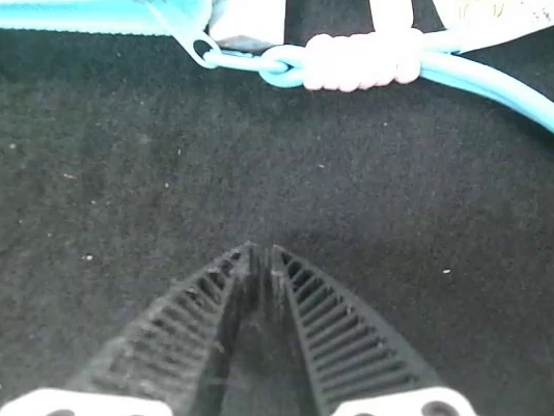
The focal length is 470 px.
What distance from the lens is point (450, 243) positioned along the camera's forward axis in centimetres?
13.9

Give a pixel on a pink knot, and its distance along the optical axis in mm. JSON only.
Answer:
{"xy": [364, 58], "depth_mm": 135}

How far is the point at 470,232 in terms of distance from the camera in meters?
0.14

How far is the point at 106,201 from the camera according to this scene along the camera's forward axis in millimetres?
142

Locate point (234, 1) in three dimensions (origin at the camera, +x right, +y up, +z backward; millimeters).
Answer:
(-12, 59, -134)

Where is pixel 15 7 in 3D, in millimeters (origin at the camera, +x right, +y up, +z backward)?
(-77, 59, -140)

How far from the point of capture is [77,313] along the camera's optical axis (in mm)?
141

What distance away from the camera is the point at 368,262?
13.9 cm

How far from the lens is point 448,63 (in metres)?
0.14

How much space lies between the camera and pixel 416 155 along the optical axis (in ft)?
0.46

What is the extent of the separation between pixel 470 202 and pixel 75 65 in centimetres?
12.6

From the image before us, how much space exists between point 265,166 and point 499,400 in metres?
0.10

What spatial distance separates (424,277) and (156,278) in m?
0.08

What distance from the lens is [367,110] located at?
141mm

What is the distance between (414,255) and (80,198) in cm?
10.1
